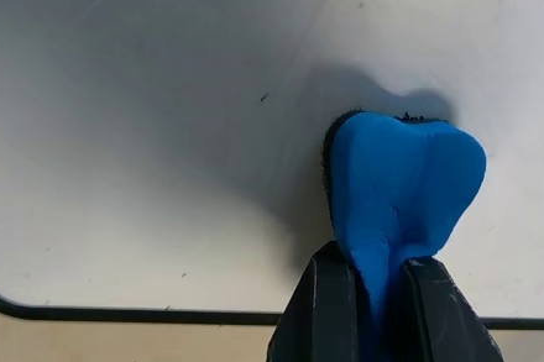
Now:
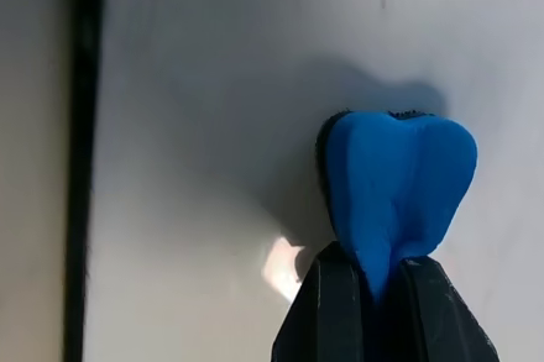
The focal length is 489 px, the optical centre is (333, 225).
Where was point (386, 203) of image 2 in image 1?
moved
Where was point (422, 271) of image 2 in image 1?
on the gripper
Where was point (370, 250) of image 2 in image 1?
moved
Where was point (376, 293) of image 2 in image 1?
moved
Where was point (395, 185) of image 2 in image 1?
moved
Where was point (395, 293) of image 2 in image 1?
on the gripper
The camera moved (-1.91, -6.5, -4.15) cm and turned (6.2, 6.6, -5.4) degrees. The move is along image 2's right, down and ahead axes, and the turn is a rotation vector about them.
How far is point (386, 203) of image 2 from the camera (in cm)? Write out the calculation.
Same point in image 1: it moved, so can't triangulate
Depth by eye ≈ 11.0 cm
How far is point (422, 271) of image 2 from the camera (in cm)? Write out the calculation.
Same point in image 1: it moves with the camera, so can't triangulate
Depth by eye ≈ 10.5 cm
